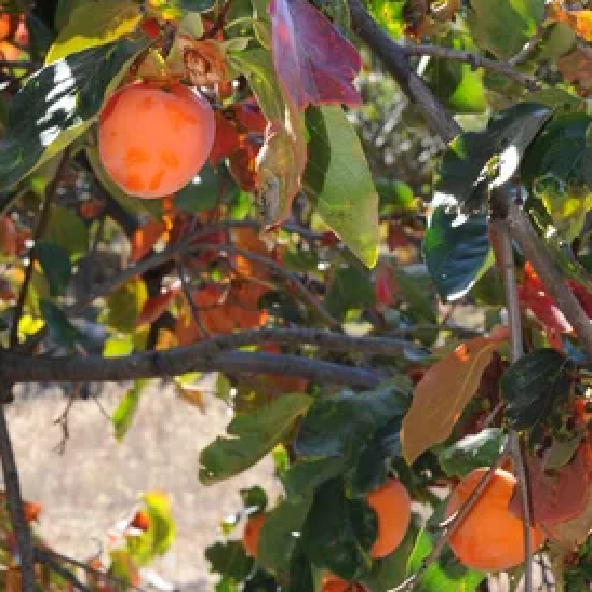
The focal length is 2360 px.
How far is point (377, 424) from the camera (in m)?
2.045
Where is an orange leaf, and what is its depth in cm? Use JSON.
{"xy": [446, 394], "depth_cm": 168.9}
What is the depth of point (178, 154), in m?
1.321
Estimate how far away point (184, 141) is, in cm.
131.7
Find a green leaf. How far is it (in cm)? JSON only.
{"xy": [59, 109], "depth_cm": 131.3}
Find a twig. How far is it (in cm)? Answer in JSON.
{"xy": [517, 454], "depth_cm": 146.0}
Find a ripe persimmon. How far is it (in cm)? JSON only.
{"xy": [154, 137], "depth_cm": 131.1}
